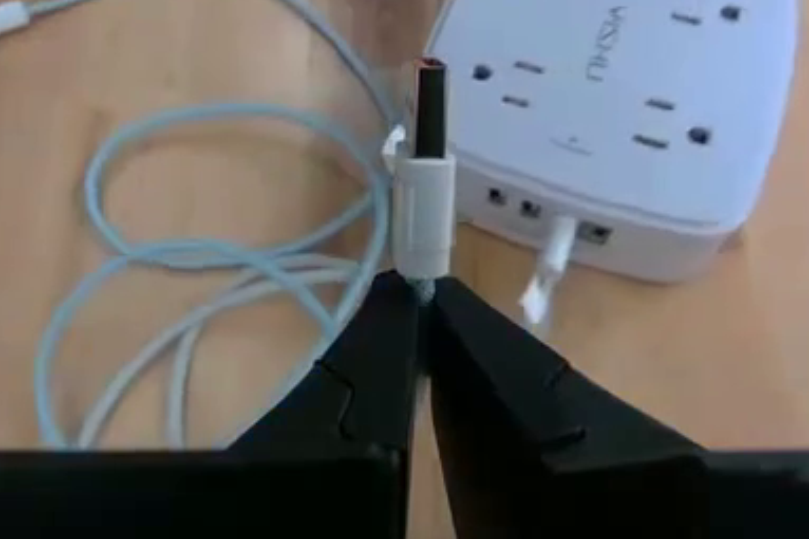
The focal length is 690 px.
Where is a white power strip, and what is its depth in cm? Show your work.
Position in the image: (613, 39)
Opposite edges: (432, 38), (776, 134)
Span in pixels = √((776 − 432)² + (134 − 38)²) = 357 px
True span ≈ 9.9 cm
Distance from the camera = focal length × true span / span in pixels = 690 × 9.9 / 357 = 19.1 cm
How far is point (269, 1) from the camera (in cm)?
27.7
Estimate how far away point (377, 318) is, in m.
0.088
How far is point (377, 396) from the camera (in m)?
0.067
